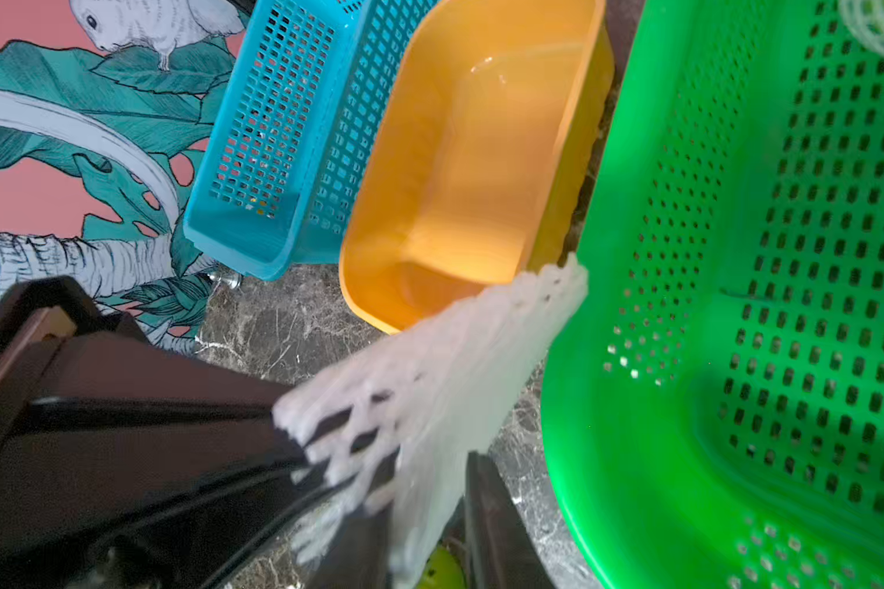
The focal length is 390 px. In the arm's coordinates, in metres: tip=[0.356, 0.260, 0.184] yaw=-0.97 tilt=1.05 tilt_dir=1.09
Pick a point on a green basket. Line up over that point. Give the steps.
Green basket: at (768, 394)
Where the gripper would land: (551, 462)
Error right in the picture ~ 0.068 m
Error up in the picture ~ 0.025 m
Picture right, in the arm's axes = (cos(yaw), sin(yaw)) = (cos(-0.97), sin(-0.97)) = (0.565, -0.825)
Picture up, in the arm's axes = (-sin(yaw), cos(yaw)) = (0.825, 0.565)
Move = error right * picture right + error up * picture up = 0.068 * (0.565, -0.825) + 0.025 * (0.825, 0.565) = (0.059, -0.042) m
New position = tip + move = (0.356, 0.260) + (0.059, -0.042) = (0.415, 0.218) m
Length of the move = sqrt(0.059**2 + (-0.042)**2) = 0.072 m
Lined up to begin with (within 0.02 m)? 0.072 >= 0.02, so no
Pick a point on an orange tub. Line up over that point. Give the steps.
Orange tub: at (476, 166)
Where the gripper would land: (551, 462)
Error right in the picture ~ -0.074 m
Error up in the picture ~ 0.198 m
Picture right, in the arm's axes = (cos(yaw), sin(yaw)) = (cos(-0.97), sin(-0.97)) = (0.565, -0.825)
Picture up, in the arm's axes = (-sin(yaw), cos(yaw)) = (0.825, 0.565)
Move = error right * picture right + error up * picture up = -0.074 * (0.565, -0.825) + 0.198 * (0.825, 0.565) = (0.122, 0.173) m
New position = tip + move = (0.356, 0.260) + (0.122, 0.173) = (0.478, 0.433) m
Length of the move = sqrt(0.122**2 + 0.173**2) = 0.212 m
Lined up to begin with (within 0.02 m)? 0.212 >= 0.02, so no
